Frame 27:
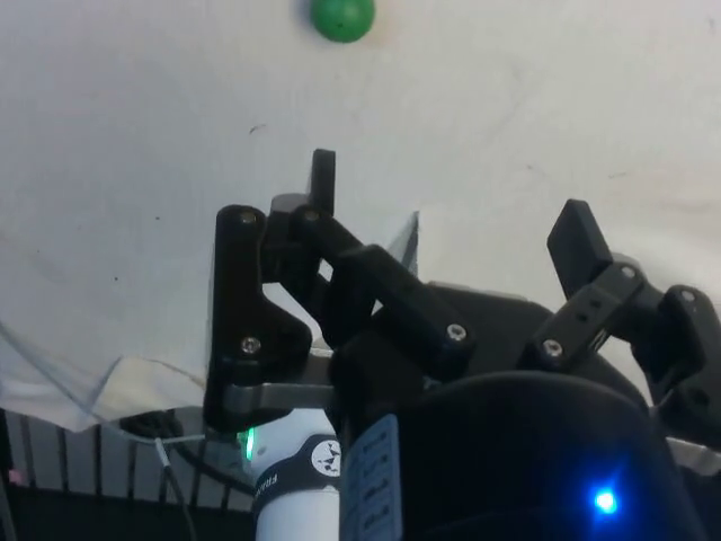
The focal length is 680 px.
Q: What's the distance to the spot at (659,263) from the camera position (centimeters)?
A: 63 centimetres
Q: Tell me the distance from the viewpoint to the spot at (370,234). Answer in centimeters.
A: 61 centimetres
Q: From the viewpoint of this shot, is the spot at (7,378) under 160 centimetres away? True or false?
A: true
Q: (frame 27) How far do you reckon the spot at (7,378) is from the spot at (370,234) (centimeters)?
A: 43 centimetres
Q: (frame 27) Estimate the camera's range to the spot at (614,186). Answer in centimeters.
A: 58 centimetres
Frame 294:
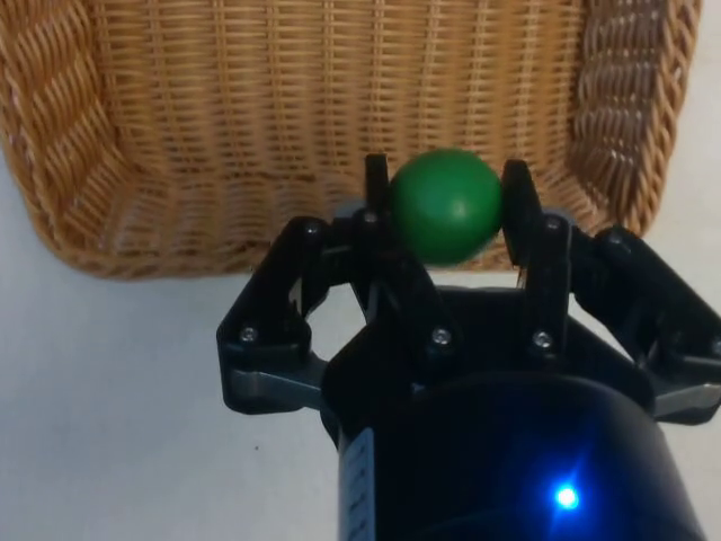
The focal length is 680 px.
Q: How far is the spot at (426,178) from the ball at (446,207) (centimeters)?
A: 1 centimetre
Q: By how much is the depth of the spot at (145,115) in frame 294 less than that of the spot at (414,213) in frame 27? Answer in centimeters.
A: 24 centimetres
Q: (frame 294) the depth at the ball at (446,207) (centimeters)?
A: 20 centimetres
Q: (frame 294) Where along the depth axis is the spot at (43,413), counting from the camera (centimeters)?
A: 44 centimetres
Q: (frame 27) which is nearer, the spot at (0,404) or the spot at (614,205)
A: the spot at (614,205)
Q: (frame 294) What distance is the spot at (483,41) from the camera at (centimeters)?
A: 35 centimetres
